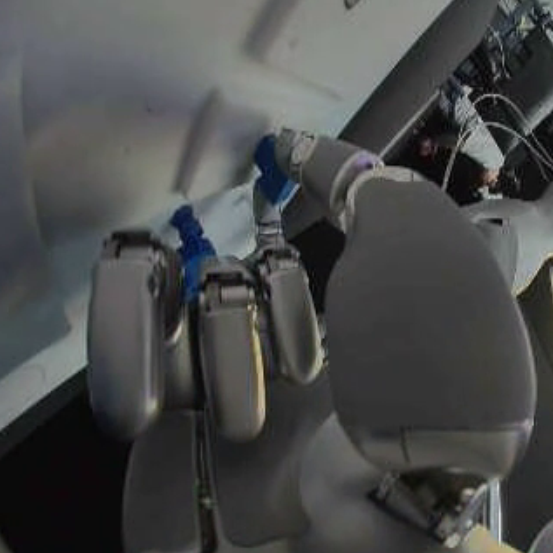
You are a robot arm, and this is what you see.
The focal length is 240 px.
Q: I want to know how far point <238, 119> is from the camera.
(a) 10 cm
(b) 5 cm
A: (a) 10 cm
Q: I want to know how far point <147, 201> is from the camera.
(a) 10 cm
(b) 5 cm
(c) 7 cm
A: (a) 10 cm
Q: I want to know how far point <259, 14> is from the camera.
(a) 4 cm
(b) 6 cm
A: (b) 6 cm
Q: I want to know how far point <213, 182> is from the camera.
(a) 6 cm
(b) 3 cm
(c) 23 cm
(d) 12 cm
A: (d) 12 cm
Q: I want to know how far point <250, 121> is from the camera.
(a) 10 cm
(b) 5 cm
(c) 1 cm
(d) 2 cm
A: (a) 10 cm
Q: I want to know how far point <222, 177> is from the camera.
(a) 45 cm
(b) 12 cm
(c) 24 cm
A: (b) 12 cm
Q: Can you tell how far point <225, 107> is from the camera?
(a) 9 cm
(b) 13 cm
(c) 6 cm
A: (a) 9 cm
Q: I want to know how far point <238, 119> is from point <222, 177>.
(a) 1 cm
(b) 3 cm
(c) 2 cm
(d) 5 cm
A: (b) 3 cm
